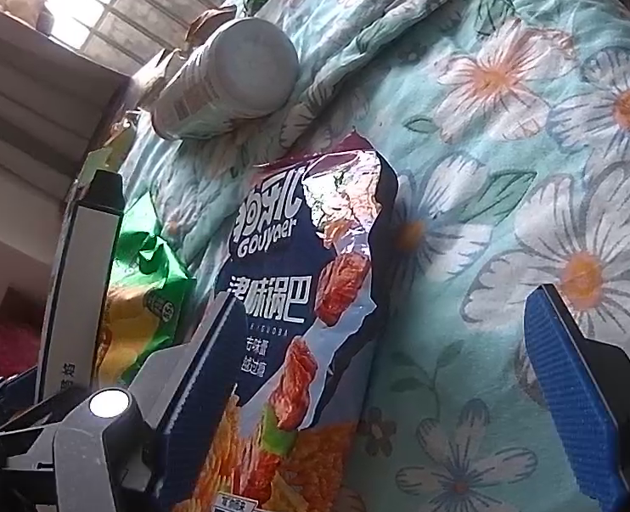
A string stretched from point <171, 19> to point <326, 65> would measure 245.9cm.
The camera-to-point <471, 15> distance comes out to 23.2cm.
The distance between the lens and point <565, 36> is 18.2cm.
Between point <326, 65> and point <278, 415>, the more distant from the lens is point <326, 65>.
